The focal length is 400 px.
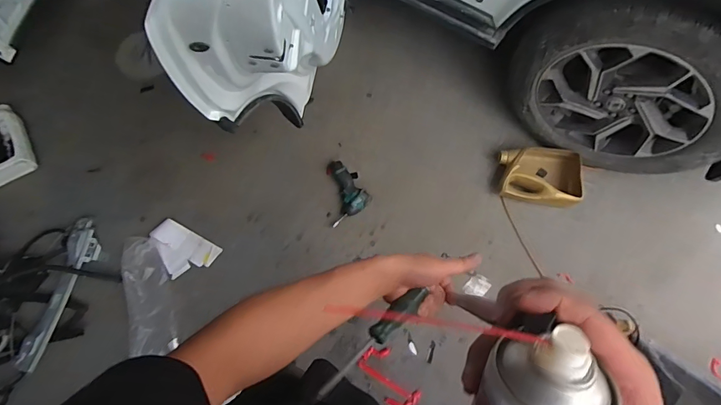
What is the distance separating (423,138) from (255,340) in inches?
53.84

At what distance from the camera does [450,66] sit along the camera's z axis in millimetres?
1685

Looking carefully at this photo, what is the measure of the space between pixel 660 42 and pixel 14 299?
2126 millimetres

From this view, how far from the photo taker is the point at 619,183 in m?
1.578

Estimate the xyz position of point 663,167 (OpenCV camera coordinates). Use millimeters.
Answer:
(1013, -120, 1378)

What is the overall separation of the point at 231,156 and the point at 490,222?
102.7cm

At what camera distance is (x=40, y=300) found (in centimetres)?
139.4

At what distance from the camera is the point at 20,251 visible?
141.3 cm

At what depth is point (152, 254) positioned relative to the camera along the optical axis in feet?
4.713

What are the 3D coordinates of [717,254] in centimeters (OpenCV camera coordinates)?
(132.9, 19.1, 154.5)

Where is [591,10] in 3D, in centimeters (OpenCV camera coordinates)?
(62.2, -51.8, 109.6)

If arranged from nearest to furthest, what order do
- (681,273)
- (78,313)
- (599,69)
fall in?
(599,69), (78,313), (681,273)

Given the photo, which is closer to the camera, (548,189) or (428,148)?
(548,189)

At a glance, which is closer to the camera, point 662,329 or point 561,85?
point 561,85

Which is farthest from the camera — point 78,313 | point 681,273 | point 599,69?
point 681,273

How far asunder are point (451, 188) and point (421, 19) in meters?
0.775

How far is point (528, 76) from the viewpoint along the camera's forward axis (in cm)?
139.9

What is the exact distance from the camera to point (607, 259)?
1586 mm

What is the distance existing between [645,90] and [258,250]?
1.364m

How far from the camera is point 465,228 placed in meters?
1.537

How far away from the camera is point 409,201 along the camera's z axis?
5.203ft

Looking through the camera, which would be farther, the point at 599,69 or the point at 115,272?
the point at 115,272

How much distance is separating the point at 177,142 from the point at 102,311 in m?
0.681
